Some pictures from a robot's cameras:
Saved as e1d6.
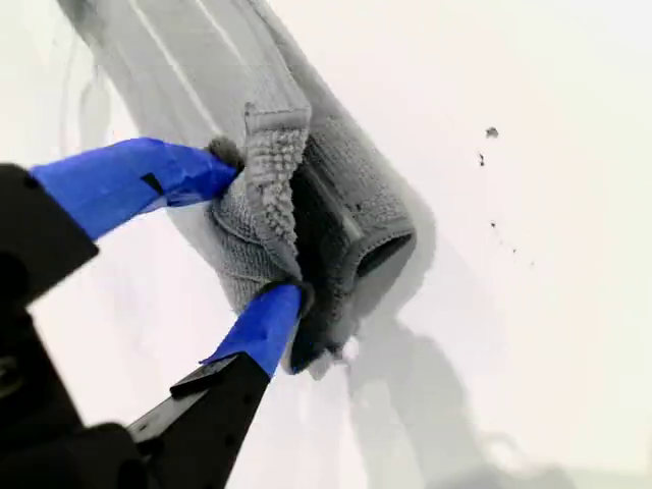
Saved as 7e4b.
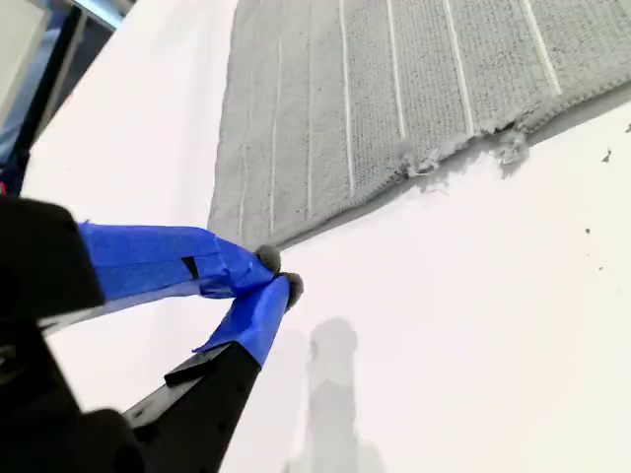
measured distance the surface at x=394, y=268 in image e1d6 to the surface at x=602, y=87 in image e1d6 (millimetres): 87
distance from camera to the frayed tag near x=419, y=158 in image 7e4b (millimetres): 151
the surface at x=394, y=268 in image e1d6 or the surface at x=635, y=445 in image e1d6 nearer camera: surface at x=635, y=445 in image e1d6
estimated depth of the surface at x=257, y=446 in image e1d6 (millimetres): 225
